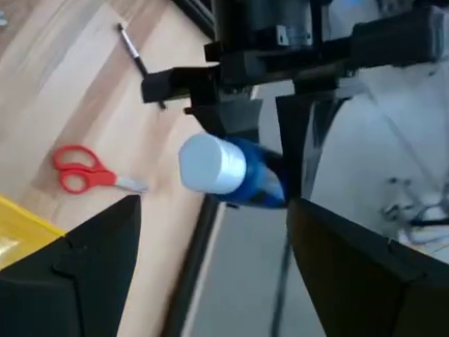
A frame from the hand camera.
**For the next grasp on the blue bottle @ (232,170), shift left or shift right? Return JSON.**
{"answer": "right"}

**Would the blue bottle @ (232,170) remain out ahead of the end effector after it moves 0.032 m forward? Return JSON.**
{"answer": true}

